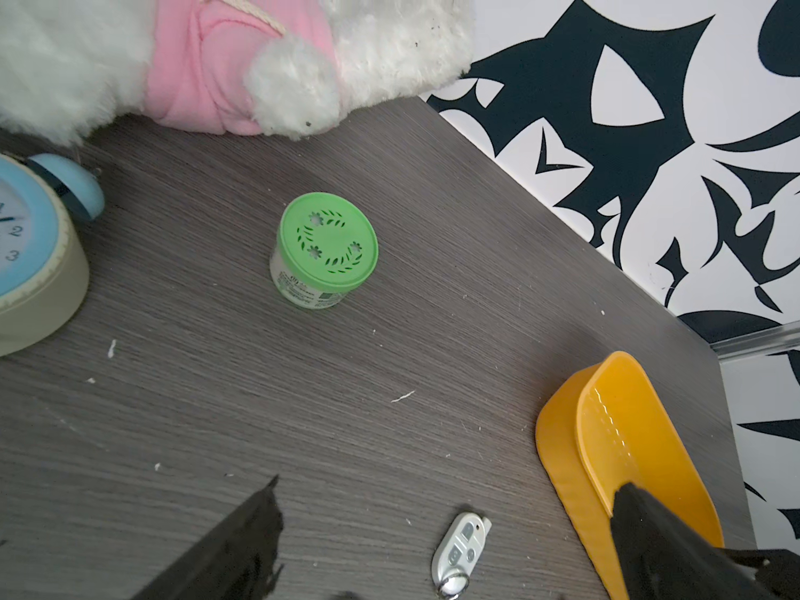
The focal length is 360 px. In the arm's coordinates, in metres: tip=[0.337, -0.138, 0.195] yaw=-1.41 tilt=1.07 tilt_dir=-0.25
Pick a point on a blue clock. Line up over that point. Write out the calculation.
Blue clock: at (19, 225)
Spot straight below the gripper: (275, 507)
Offset right in the picture ≈ -0.141 m
Offset up in the picture ≈ 0.105 m
Picture right, in the arm's axes = (cos(yaw), sin(yaw)) = (cos(-1.41), sin(-1.41)) = (0.160, -0.987)
Picture up, in the arm's axes = (-sin(yaw), cos(yaw)) = (0.987, 0.160)
Move = offset right · picture right + offset up · picture up = -0.141 · (0.160, -0.987) + 0.105 · (0.987, 0.160) = (0.081, 0.156) m
Target = tip + move = (0.337, -0.138) + (0.081, 0.156) = (0.418, 0.018) m
Distance to move = √(0.081² + 0.156²) = 0.176 m
Lined up before moving (within 0.02 m)? 0.176 ≥ 0.02, so no
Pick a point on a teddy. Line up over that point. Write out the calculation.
Teddy: at (247, 68)
Spot straight below the gripper: (275, 507)
Offset right in the picture ≈ -0.080 m
Offset up in the picture ≈ 0.206 m
Picture right, in the arm's axes = (cos(yaw), sin(yaw)) = (cos(-1.41), sin(-1.41)) = (0.160, -0.987)
Picture up, in the arm's axes = (-sin(yaw), cos(yaw)) = (0.987, 0.160)
Move = offset right · picture right + offset up · picture up = -0.080 · (0.160, -0.987) + 0.206 · (0.987, 0.160) = (0.191, 0.112) m
Target = tip + move = (0.337, -0.138) + (0.191, 0.112) = (0.528, -0.026) m
Distance to move = √(0.191² + 0.112²) = 0.221 m
Lined up before moving (within 0.02 m)? 0.221 ≥ 0.02, so no
